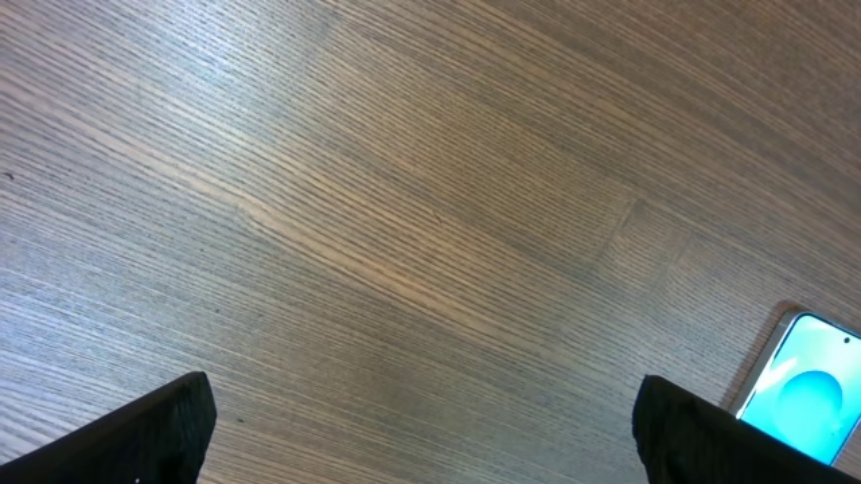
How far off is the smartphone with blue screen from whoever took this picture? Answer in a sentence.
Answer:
Its depth is about 238 millimetres.
